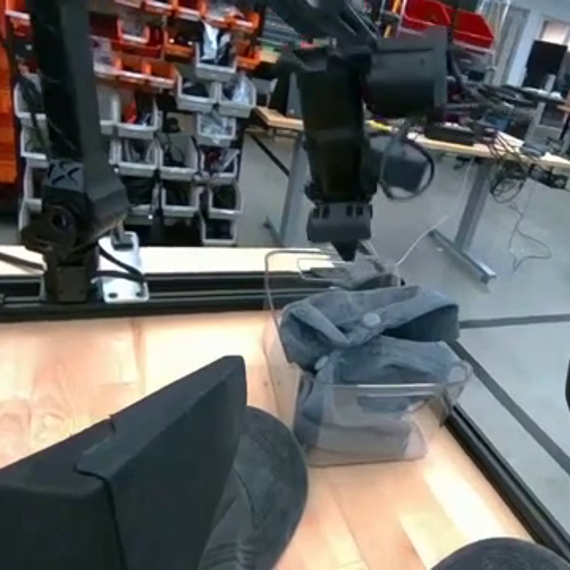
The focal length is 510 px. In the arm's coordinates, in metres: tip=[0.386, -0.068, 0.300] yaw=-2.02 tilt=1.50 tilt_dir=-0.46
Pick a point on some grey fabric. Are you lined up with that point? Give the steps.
Grey fabric: pixel (262, 505)
Where the gripper would land if lowered vertically: below the image
Gap right in the image: about -0.032 m
Gap up in the image: about 0.186 m
Image right, in the arm's axes = (cos(yaw), sin(yaw)) = (cos(-2.02), sin(-2.02)) = (-0.434, -0.901)
Image up, in the arm's axes = (-sin(yaw), cos(yaw)) = (0.901, -0.434)
Move = gap right * image right + gap up * image up = -0.032 * (-0.434, -0.901) + 0.186 * (0.901, -0.434) = (0.181, -0.052) m
Target = tip + move = (0.386, -0.068) + (0.181, -0.052) = (0.567, -0.120) m
Length of the move = sqrt(0.181^2 + (-0.052)^2) = 0.188 m
Lined up (within 0.02 m)? 0.188 >= 0.02, so no
